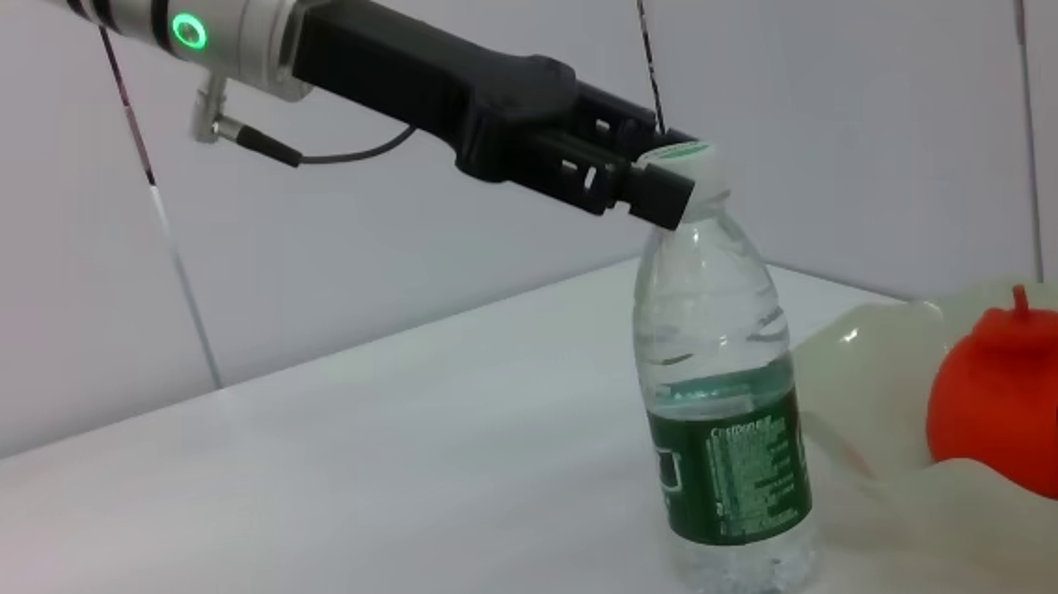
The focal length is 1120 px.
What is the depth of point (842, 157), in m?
0.762
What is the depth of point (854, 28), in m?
0.710
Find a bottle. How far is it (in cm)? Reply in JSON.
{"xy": [710, 321], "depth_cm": 41.4}
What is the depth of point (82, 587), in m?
0.577
